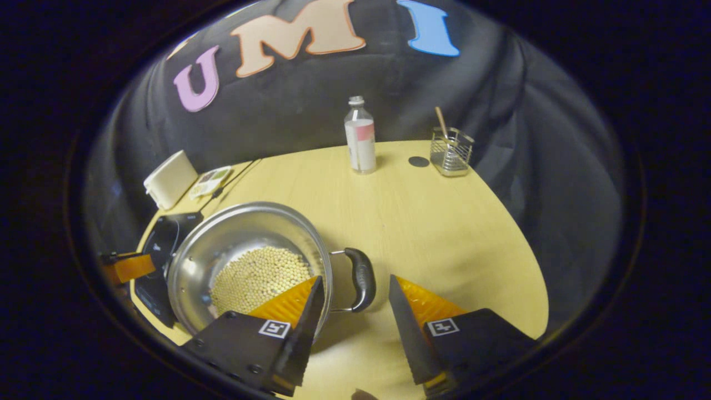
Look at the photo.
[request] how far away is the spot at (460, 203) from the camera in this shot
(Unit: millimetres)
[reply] 304 millimetres.
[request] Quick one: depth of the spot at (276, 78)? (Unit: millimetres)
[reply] It's roughly 334 millimetres from the lens.
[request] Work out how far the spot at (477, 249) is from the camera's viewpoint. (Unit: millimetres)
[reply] The spot at (477, 249) sits about 226 millimetres away.
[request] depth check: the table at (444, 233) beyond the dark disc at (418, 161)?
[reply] no
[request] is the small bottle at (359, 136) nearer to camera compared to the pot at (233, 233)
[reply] no
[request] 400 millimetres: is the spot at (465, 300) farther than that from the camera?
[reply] no
